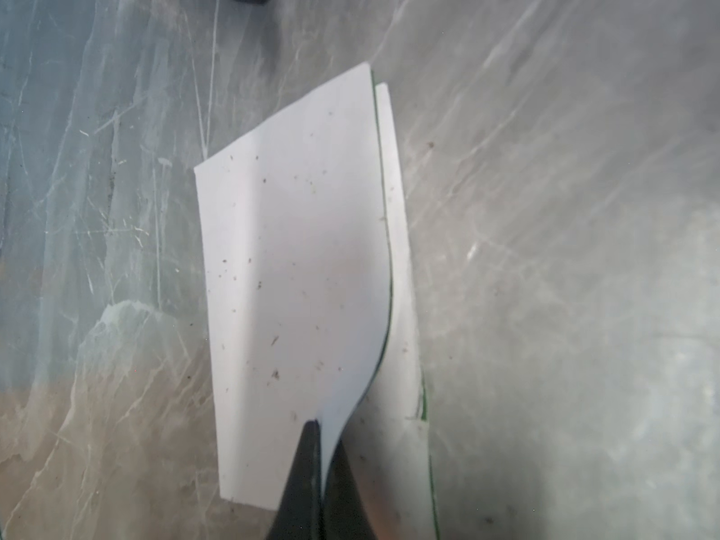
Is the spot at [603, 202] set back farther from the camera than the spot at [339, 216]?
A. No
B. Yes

A

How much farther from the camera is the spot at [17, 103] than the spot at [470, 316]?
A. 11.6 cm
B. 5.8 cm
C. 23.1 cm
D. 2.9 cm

A

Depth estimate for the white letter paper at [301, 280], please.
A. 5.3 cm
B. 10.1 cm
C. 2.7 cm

B

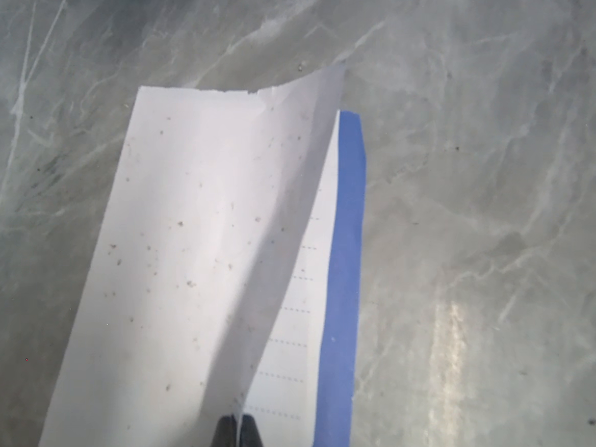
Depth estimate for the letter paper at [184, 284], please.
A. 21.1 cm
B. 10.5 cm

B

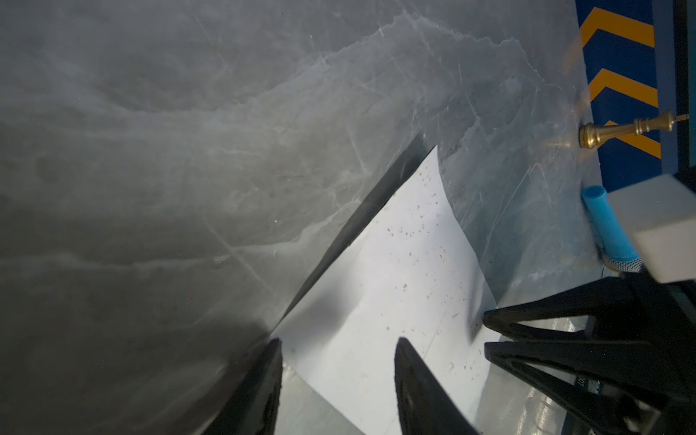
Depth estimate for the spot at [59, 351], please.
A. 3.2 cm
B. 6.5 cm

B

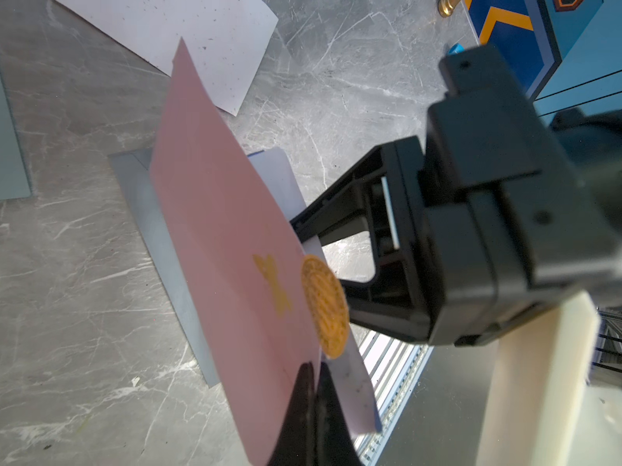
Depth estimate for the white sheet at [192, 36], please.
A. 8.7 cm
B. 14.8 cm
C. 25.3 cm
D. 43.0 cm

C

